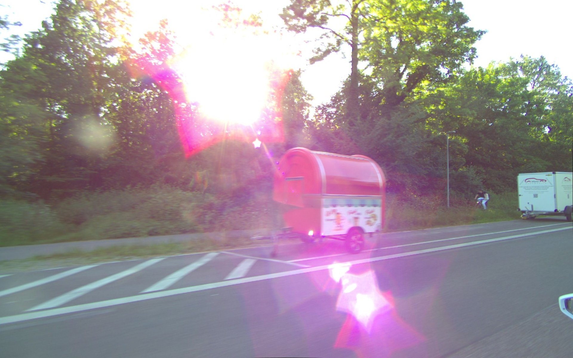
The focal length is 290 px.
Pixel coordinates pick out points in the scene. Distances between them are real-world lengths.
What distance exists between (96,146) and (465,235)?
24.0 m

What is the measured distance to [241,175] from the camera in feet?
42.7

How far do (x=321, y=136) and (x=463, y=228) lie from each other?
30.4 ft

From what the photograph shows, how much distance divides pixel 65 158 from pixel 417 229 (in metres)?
27.3

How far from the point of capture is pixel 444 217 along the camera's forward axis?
13240 millimetres

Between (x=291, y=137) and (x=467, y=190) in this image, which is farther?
(x=467, y=190)

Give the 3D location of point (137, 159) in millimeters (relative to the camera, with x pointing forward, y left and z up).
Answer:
(22123, 11373, 1563)

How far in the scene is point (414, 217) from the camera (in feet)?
41.6

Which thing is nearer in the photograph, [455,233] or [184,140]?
[455,233]

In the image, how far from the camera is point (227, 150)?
14235mm

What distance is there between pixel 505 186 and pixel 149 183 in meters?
31.4

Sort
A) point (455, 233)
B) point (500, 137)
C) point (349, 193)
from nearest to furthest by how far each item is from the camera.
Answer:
point (349, 193)
point (455, 233)
point (500, 137)

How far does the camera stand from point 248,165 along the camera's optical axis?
14.2 m

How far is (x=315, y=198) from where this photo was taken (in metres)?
6.37

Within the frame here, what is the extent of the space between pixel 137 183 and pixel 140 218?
35.7ft

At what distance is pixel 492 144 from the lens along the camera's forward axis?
29.8m

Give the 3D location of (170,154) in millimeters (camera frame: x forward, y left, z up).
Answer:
(22766, 9145, 2011)

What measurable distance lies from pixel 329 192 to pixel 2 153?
11554mm

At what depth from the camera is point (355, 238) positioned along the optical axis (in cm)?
699

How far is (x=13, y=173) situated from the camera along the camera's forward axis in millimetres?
10802

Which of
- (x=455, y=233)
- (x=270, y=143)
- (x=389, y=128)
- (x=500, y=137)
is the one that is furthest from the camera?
(x=500, y=137)

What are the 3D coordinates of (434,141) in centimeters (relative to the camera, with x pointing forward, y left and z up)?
(2153, -1068, 278)

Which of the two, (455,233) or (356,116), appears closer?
(455,233)
